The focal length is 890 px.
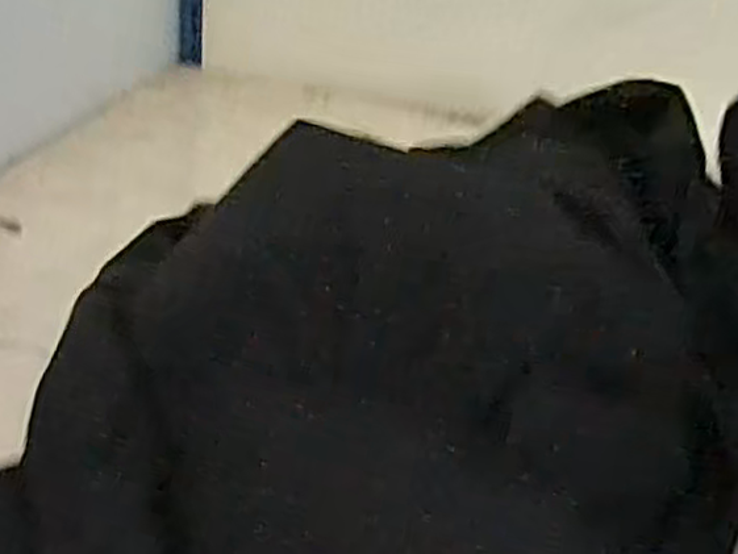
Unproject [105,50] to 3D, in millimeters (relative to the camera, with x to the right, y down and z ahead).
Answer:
(-319, -277, 1076)

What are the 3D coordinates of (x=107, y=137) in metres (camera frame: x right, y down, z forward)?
(-0.297, -0.162, 1.002)

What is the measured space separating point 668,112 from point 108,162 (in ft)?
1.797

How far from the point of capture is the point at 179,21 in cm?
121.6

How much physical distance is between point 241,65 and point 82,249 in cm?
51.3

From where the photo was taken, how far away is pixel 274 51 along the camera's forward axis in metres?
1.236

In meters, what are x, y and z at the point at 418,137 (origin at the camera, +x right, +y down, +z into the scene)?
(0.050, -0.162, 1.122)

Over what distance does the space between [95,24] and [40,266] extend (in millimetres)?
398

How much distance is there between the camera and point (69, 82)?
101.2 cm

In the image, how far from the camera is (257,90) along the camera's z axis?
119.9cm

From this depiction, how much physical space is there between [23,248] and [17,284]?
64 millimetres

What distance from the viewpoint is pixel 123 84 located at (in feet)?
3.685

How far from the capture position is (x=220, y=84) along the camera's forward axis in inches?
47.10

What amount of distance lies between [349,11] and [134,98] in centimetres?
30.5

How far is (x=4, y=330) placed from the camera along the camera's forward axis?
2.276 ft

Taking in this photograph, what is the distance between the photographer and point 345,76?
1253 millimetres

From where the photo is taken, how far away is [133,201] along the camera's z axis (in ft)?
2.911
